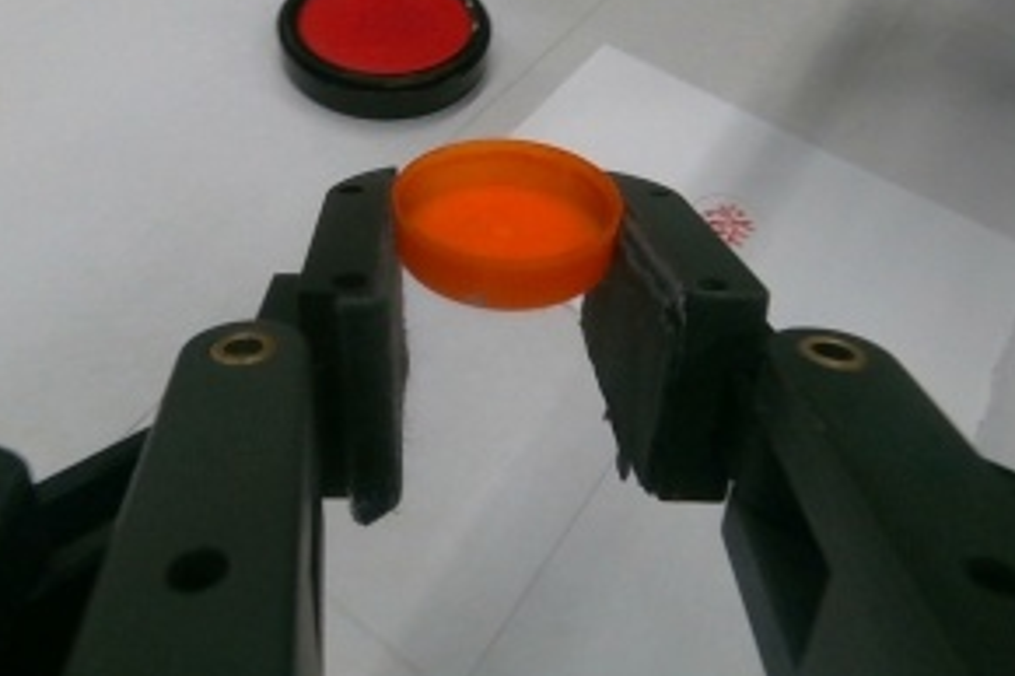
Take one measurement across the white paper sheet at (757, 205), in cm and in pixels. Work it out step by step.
True size ≈ 14.4 cm
Opposite edges: (558, 93), (1004, 345)
Size in pixels = √((1004 - 558)² + (345 - 93)²) = 512 px
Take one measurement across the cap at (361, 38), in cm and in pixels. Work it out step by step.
True size ≈ 6.4 cm
Opposite edges: (281, 38), (488, 38)
Size in pixels = 488 - 281 = 207 px
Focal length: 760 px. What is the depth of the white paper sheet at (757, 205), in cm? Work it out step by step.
Distance = focal length · true size / size in pixels = 760 · 14.4 / 512 = 21.4 cm
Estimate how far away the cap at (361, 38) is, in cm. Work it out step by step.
Distance = focal length · true size / size in pixels = 760 · 6.4 / 207 = 23.5 cm
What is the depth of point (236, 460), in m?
0.063
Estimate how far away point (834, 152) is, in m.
0.238
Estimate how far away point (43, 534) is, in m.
0.066
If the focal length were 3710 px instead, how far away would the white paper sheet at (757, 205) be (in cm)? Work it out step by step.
Distance = focal length · true size / size in pixels = 3710 · 14.4 / 512 = 104.3 cm
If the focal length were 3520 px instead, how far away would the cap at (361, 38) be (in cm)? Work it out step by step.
Distance = focal length · true size / size in pixels = 3520 · 6.4 / 207 = 108.8 cm
